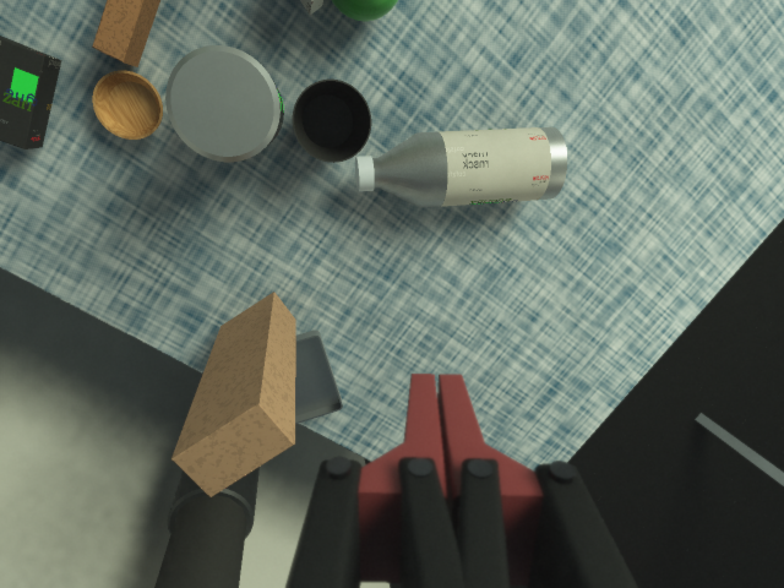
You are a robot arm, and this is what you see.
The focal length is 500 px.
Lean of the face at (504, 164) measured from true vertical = 82°
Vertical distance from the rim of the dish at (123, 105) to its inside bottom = 0.014 metres
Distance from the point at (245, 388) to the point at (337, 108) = 0.262 metres
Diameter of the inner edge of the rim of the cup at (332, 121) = 0.059 metres
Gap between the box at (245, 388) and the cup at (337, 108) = 0.137 metres
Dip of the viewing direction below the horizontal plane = 69°
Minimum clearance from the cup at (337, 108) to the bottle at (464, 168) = 0.007 metres
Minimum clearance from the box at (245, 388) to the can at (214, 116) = 0.132 metres
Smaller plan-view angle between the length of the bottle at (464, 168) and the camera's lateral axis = 2°
